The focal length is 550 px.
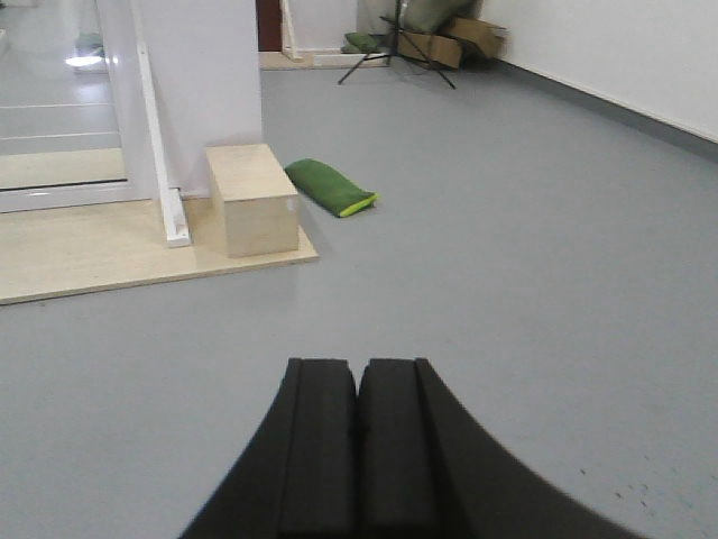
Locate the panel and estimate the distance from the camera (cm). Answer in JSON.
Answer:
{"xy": [62, 125], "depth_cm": 195.8}

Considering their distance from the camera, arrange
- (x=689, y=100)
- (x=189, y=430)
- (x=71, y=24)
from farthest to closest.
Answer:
(x=689, y=100) → (x=71, y=24) → (x=189, y=430)

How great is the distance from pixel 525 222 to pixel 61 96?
1728 millimetres

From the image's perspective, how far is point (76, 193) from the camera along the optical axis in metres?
2.068

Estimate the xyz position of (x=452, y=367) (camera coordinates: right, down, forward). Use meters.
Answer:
(0.251, 0.296, 1.421)

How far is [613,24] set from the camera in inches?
128.57

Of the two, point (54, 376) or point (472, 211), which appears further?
point (472, 211)

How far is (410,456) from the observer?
0.359 feet

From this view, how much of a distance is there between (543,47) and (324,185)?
2.399 m

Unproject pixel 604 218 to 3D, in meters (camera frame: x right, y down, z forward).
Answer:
(0.985, -0.134, 2.202)

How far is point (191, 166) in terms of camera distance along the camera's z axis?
2157 millimetres

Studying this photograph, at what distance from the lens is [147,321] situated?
5.047 ft

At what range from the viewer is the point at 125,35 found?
6.156 feet

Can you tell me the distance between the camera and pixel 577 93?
358.1 cm

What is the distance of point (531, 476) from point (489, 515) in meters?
0.017

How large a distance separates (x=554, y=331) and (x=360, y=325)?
54.6 centimetres

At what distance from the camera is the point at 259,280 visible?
174.5 centimetres

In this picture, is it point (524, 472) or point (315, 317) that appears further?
point (315, 317)
